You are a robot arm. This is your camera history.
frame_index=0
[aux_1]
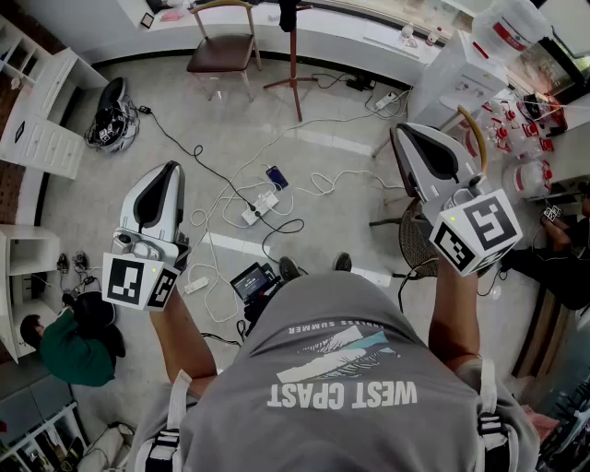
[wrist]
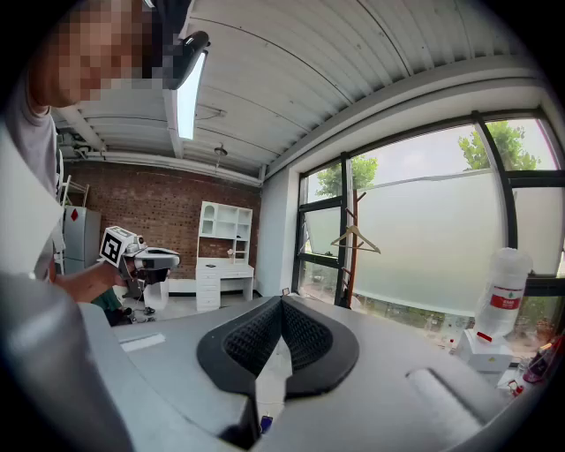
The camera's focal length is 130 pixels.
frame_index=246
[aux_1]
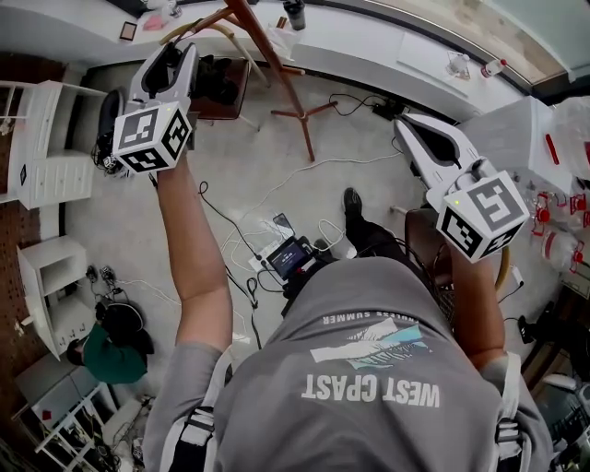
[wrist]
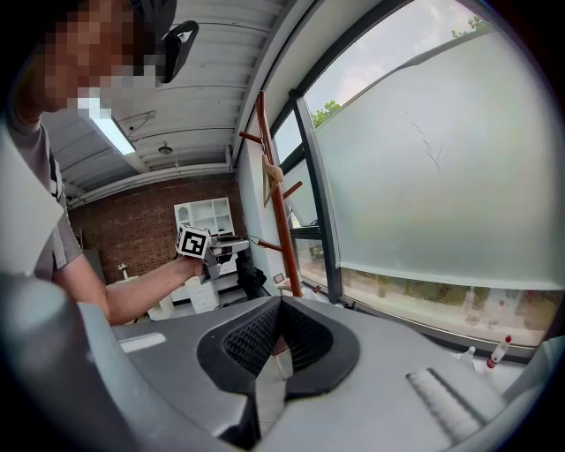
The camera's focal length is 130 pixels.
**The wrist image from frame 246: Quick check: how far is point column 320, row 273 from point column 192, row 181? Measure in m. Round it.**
roughly 2.9 metres

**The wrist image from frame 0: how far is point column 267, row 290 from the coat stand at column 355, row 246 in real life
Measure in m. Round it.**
About 2.1 metres apart.

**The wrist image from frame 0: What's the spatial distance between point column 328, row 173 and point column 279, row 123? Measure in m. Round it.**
Around 1.1 metres, point to point.

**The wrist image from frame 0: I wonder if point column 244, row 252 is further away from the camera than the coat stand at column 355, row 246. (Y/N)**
Y.

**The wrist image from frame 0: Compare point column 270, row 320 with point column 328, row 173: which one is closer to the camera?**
Point column 270, row 320 is closest.

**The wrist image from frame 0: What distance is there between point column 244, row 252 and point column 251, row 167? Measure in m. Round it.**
My estimate is 2.0 metres.

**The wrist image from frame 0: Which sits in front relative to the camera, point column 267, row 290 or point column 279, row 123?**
The nearer one is point column 279, row 123.

